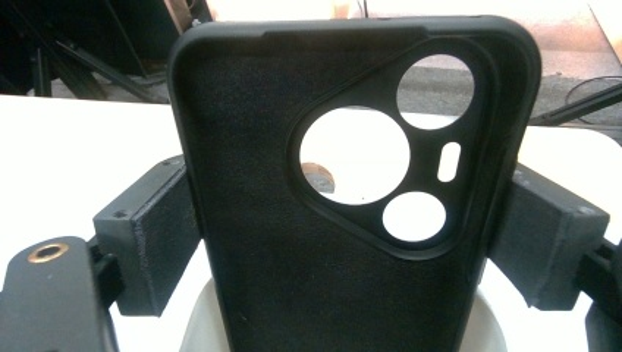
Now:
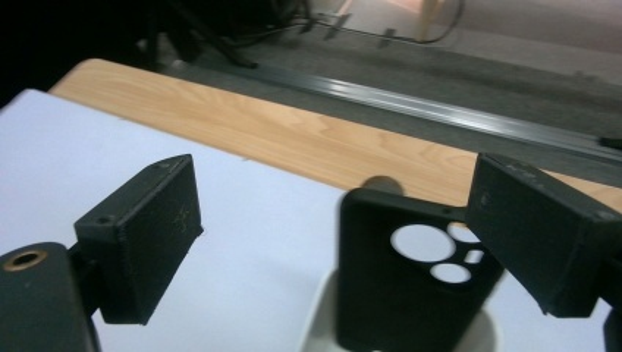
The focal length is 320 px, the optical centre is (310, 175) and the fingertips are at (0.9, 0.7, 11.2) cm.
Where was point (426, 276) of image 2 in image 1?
[376, 237]
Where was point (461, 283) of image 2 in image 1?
[435, 235]
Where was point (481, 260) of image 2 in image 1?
[459, 168]
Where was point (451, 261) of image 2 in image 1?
[411, 187]
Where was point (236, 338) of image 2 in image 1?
out of view
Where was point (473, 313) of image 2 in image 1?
[465, 288]
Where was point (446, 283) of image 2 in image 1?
[412, 244]
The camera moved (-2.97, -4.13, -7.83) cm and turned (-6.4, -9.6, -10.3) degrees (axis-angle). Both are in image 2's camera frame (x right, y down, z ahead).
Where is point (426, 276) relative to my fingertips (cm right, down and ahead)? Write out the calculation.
Match in image 1: (376, 237)
Lens distortion: small
With the camera's turn undone = (376, 237) rotated by (6.4, 9.6, 10.3) degrees = (423, 219)
Disparity in y = 219 − 276 = -57 px
Pixels from centre = 219 − 175 = 44 px
Depth = (focal length × move down − pixels from centre × move ahead) / disparity = (320 × (-4.13) − 44 × (-7.83)) / (-57) = (-1321.6 − (-344.52)) / (-57) = -977.08 / (-57) = 17.1 cm
Right of the camera = (x − centre x) × depth / focal length = (426 − 310) × 17.1 / 320 = 6.2 cm
Down from the camera = (y − centre y) × depth / focal length = (276 − 175) × 17.1 / 320 = 5.4 cm
Offset = (right, down, depth) − fingertips = (6.2, 5.4, 17.1) − (0.9, 0.7, 11.2) = (5.3, 4.7, 5.9) cm
Is that point where the fingertips would close? no
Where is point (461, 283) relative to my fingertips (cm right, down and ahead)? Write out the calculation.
Match in image 1: (435, 235)
Lens distortion: small
With the camera's turn undone = (435, 235) rotated by (6.4, 9.6, 10.3) degrees = (488, 230)
Disparity in y = 230 − 283 = -53 px
Pixels from centre = 230 − 175 = 55 px
Depth = (focal length × move down − pixels from centre × move ahead) / disparity = (320 × (-4.13) − 55 × (-7.83)) / (-53) = (-1321.6 − (-430.65)) / (-53) = -890.95 / (-53) = 16.8 cm
Right of the camera = (x − centre x) × depth / focal length = (461 − 310) × 16.8 / 320 = 7.9 cm
Down from the camera = (y − centre y) × depth / focal length = (283 − 175) × 16.8 / 320 = 5.7 cm
Offset = (right, down, depth) − fingertips = (7.9, 5.7, 16.8) − (0.9, 0.7, 11.2) = (7.0, 5.0, 5.6) cm
Is that point where the fingertips would close? no
